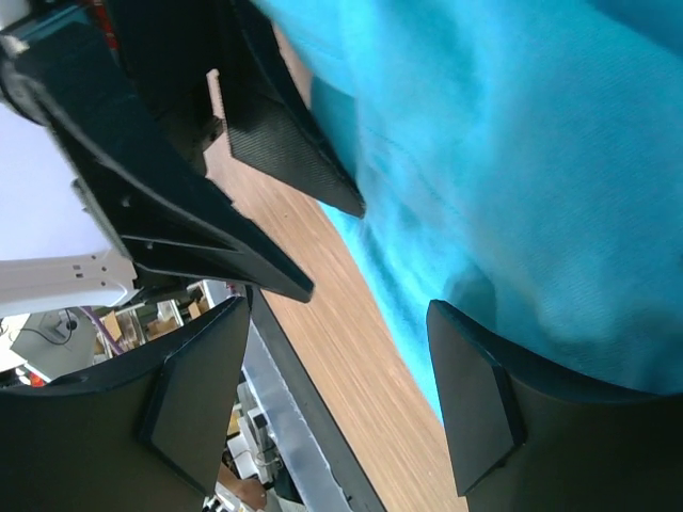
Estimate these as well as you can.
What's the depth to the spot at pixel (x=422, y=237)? approx. 154mm
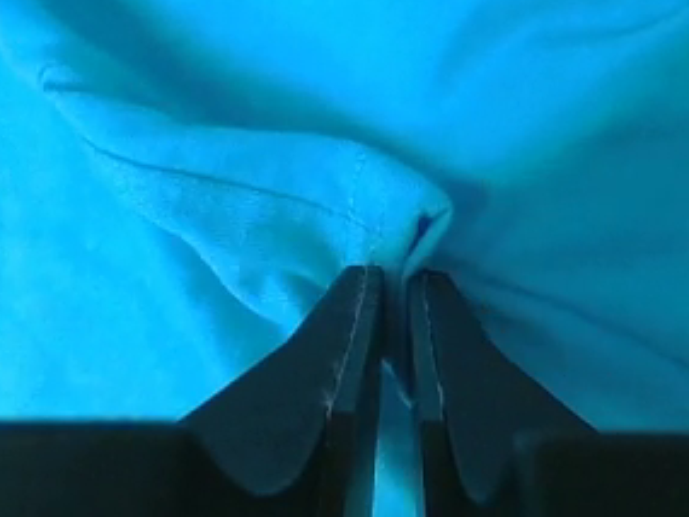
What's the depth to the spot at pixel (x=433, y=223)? approx. 147mm
